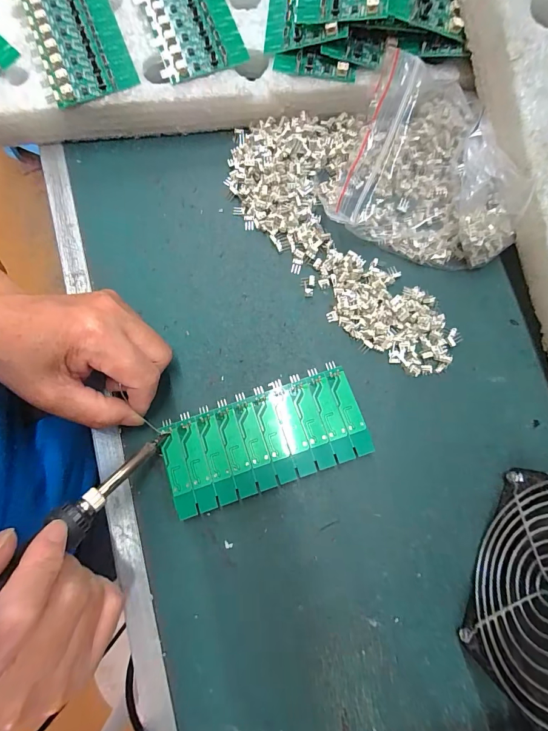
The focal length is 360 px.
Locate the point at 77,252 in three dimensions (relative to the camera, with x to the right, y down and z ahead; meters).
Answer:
(-0.156, -0.090, 0.275)

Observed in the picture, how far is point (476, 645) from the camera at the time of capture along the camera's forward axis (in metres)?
0.23

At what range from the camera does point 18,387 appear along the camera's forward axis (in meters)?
0.20

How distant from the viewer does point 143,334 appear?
22.3 cm

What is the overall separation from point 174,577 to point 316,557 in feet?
0.32

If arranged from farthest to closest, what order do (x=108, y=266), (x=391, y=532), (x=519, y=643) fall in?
(x=108, y=266) > (x=391, y=532) > (x=519, y=643)

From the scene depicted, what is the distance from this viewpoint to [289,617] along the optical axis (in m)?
0.24

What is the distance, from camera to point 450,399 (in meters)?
0.27

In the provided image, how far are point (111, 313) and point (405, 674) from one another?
0.962ft

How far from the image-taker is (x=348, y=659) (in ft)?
0.77

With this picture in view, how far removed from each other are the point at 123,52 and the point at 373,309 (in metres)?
0.28

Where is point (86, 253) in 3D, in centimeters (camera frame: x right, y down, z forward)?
(-14.8, -8.8, 27.5)

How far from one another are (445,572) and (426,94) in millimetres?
350

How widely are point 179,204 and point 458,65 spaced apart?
0.23 m

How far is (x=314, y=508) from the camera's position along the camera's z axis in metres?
0.25

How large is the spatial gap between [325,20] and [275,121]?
0.226 ft

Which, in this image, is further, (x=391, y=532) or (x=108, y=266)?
(x=108, y=266)

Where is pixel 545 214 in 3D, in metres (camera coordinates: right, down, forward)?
(0.172, -0.096, 0.230)

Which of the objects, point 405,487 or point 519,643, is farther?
point 405,487

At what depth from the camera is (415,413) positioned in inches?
10.37

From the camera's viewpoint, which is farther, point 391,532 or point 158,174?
point 158,174

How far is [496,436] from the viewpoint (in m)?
0.26

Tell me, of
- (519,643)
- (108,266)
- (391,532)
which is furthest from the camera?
(108,266)
